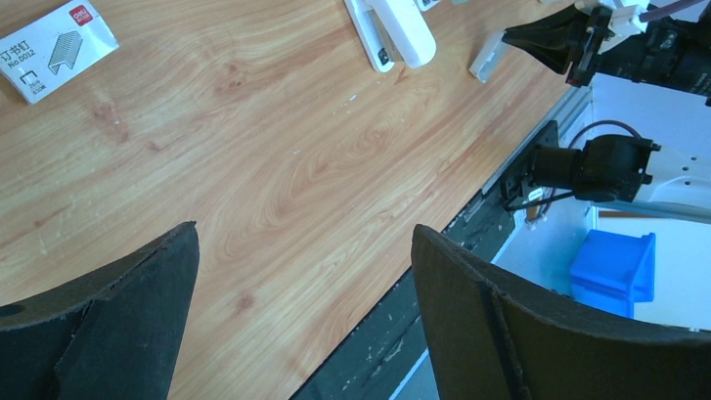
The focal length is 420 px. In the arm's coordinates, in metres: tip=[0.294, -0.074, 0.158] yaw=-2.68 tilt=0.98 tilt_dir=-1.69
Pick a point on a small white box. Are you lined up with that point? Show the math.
Small white box: pixel (60, 45)
Where the gripper would land if lowered vertically: (148, 183)
Error right in the picture ≈ -0.050 m
Error up in the picture ≈ 0.075 m
Picture right, in the arm's axes = (cos(yaw), sin(yaw)) = (cos(-2.68), sin(-2.68)) = (-0.895, -0.445)
Picture up, in the arm's axes = (-sin(yaw), cos(yaw)) = (0.445, -0.895)
Move = error right · picture right + error up · picture up = -0.050 · (-0.895, -0.445) + 0.075 · (0.445, -0.895) = (0.078, -0.045) m
New position = tip + move = (0.294, -0.074) + (0.078, -0.045) = (0.372, -0.119) m
Length of the move = √(0.078² + (-0.045)²) = 0.090 m
Lined up (within 0.02 m)? 0.090 ≥ 0.02, so no
